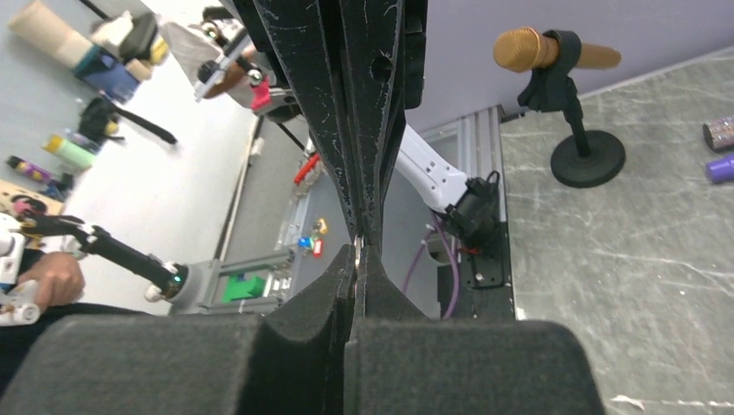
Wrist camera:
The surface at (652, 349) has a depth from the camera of 0.45 m.
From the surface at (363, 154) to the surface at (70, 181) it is 2.63 m.
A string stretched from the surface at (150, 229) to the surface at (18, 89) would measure 1.03 m.
